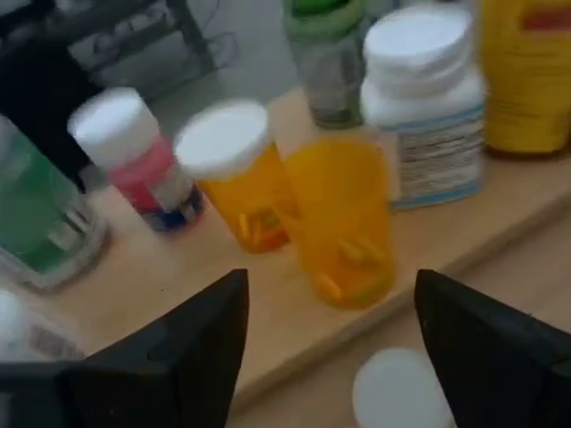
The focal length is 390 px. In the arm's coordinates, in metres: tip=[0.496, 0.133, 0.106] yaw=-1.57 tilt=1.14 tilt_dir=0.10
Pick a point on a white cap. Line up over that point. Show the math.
White cap: at (222, 140)
Going straight down, the gripper lands at: (373, 417)
Error right in the image ~ -0.044 m
Error up in the image ~ 0.081 m
Image right, in the arm's axes = (cos(yaw), sin(yaw)) = (cos(-1.57), sin(-1.57)) = (0.001, -1.000)
Image up, in the arm's axes = (-sin(yaw), cos(yaw)) = (1.000, 0.001)
Move = error right * image right + error up * image up = -0.044 * (0.001, -1.000) + 0.081 * (1.000, 0.001) = (0.081, 0.044) m
Goal = tip + move = (0.496, 0.133) + (0.081, 0.044) = (0.577, 0.177) m
Distance to move = sqrt(0.081**2 + 0.044**2) = 0.092 m
Lined up to begin with (within 0.02 m)? 0.092 >= 0.02, so no
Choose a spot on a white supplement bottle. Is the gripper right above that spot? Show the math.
White supplement bottle: at (424, 84)
Going straight down, the gripper lands at: (373, 417)
Error right in the image ~ 0.040 m
Error up in the image ~ 0.075 m
Image right, in the arm's axes = (cos(yaw), sin(yaw)) = (cos(-1.57), sin(-1.57)) = (0.001, -1.000)
Image up, in the arm's axes = (-sin(yaw), cos(yaw)) = (1.000, 0.001)
Move = error right * image right + error up * image up = 0.040 * (0.001, -1.000) + 0.075 * (1.000, 0.001) = (0.075, -0.040) m
Goal = tip + move = (0.496, 0.133) + (0.075, -0.040) = (0.571, 0.093) m
Distance to move = sqrt(0.075**2 + (-0.040)**2) = 0.085 m
Lined up (within 0.02 m)? 0.085 >= 0.02, so no
